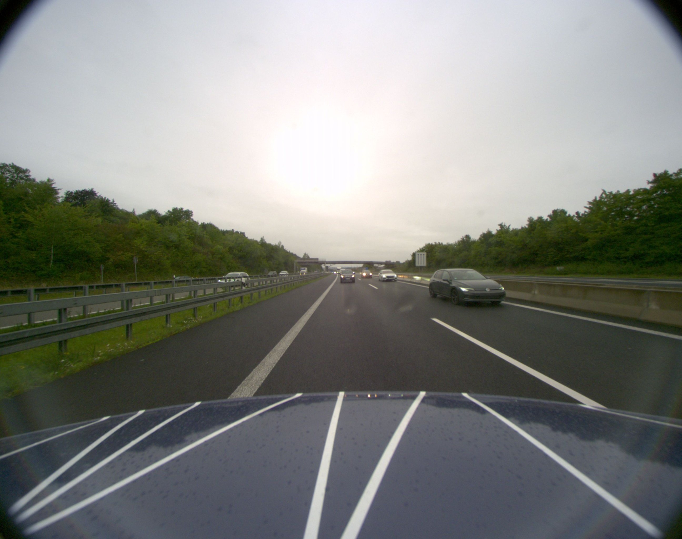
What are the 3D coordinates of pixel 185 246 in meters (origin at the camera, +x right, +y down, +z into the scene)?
(-31.79, -5.22, 48.44)

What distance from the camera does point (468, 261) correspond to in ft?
199

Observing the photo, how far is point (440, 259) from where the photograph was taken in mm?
76267

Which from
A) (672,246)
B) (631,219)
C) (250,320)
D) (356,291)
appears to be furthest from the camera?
(631,219)

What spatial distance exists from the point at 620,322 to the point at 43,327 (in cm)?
1654

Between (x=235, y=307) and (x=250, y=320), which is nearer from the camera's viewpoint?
(x=250, y=320)

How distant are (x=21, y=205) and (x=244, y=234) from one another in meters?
46.1

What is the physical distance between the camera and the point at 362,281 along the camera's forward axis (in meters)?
32.5

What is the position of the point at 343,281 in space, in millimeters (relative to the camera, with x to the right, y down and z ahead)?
(123, 1092, 28926)

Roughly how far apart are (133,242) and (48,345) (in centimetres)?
4776

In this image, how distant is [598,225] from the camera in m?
34.5

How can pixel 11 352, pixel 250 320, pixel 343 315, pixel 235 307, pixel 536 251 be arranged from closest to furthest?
pixel 11 352
pixel 250 320
pixel 343 315
pixel 235 307
pixel 536 251

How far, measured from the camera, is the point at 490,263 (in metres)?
52.6

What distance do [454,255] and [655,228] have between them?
4293cm

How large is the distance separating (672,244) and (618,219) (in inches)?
268

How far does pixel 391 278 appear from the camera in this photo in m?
29.6

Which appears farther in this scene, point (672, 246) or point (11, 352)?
point (672, 246)

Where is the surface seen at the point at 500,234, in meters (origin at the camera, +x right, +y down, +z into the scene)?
(34.52, -8.12, 52.38)

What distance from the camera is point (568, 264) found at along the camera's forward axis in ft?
120

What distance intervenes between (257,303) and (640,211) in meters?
44.7

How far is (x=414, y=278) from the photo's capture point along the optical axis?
86.6 ft

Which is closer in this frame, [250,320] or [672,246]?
[250,320]

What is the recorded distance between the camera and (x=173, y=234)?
157 ft
